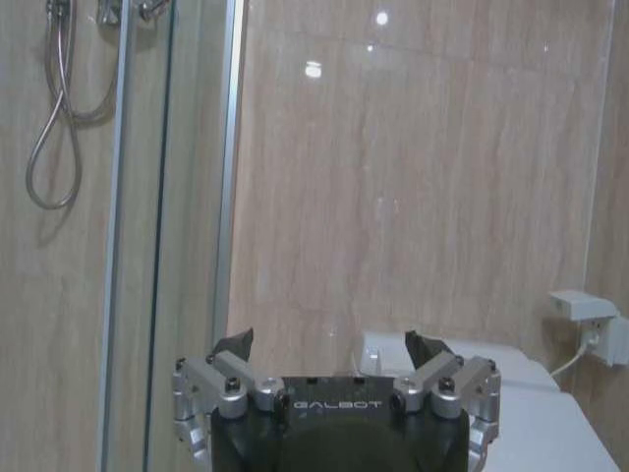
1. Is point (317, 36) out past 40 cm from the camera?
yes
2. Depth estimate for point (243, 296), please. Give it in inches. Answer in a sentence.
Point (243, 296) appears at a camera distance of 33.6 in.
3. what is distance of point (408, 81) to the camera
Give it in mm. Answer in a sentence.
From the lens, point (408, 81) is about 879 mm away.
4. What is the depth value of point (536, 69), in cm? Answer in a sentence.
The depth of point (536, 69) is 89.2 cm.
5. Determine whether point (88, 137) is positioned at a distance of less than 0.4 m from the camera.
no
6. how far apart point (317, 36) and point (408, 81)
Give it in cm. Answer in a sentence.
From point (317, 36) to point (408, 81) it is 26.5 cm.
